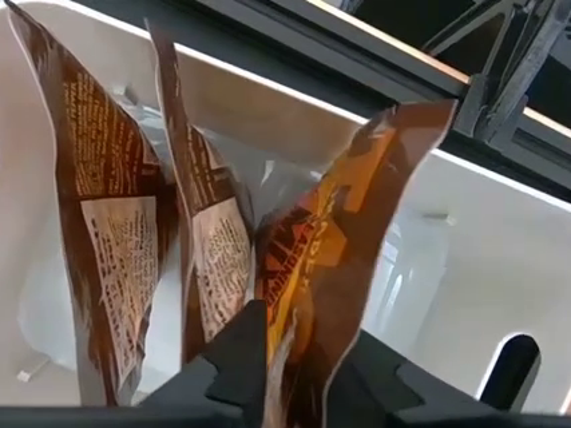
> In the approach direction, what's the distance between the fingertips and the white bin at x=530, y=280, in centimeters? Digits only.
4.2
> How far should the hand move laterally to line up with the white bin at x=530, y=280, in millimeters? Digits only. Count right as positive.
89
